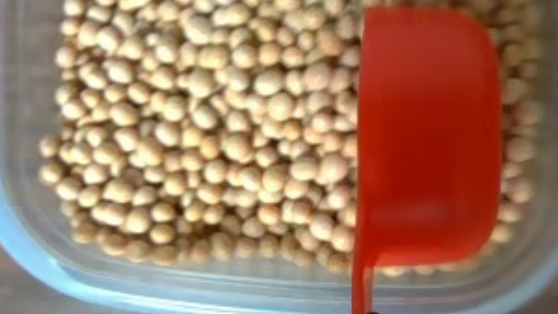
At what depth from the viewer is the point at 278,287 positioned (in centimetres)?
16.2

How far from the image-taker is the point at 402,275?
0.162 meters

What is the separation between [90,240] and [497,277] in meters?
0.110

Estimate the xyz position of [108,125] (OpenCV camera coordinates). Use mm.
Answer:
(-47, -9, 177)

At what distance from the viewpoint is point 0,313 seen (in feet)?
0.809

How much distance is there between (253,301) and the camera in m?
0.158

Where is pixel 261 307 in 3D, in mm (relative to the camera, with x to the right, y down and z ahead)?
(-4, 39, 156)

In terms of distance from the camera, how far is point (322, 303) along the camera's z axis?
158mm

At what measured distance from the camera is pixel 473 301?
151mm

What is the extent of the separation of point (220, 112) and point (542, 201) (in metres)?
0.092

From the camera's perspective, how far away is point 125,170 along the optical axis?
17.4cm

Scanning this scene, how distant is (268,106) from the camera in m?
0.172

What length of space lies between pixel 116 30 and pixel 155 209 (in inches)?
2.02

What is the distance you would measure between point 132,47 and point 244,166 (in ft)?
0.149

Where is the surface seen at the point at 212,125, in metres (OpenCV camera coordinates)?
(-0.018, -0.009, 0.174)

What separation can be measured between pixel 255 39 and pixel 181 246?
6.1 centimetres

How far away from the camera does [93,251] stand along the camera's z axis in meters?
0.170

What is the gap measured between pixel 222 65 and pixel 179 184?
0.116ft
